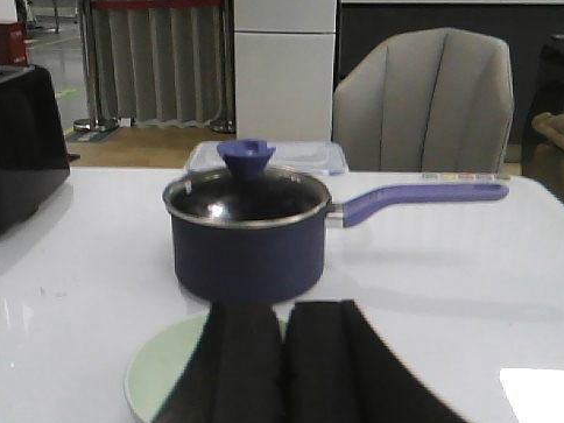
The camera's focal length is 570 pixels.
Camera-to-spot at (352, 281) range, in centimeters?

Roughly 61.0cm

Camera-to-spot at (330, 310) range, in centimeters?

Roughly 11.1cm

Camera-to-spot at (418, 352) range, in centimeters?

Roughly 49.9cm

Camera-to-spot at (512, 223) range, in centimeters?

Roughly 75.5cm

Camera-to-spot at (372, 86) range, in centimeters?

Roughly 160.5cm

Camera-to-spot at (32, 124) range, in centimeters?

Roughly 74.6cm

